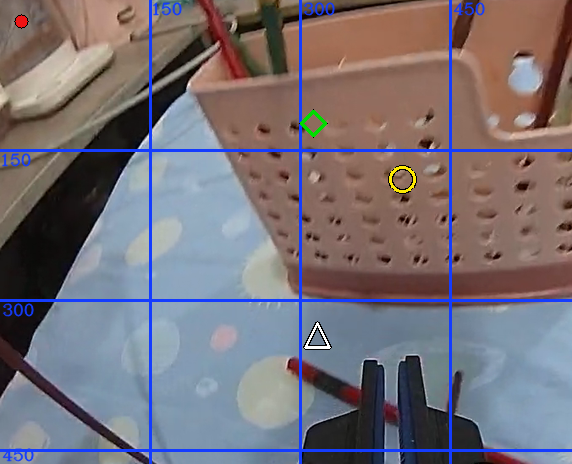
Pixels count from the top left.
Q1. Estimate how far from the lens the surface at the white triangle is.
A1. 29.6 centimetres

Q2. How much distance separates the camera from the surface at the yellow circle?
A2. 22.9 centimetres

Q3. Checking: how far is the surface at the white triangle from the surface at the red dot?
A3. 57.8 centimetres

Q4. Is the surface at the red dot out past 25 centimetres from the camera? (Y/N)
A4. Y

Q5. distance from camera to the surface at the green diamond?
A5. 22.5 centimetres

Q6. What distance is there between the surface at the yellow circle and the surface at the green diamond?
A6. 4.7 centimetres

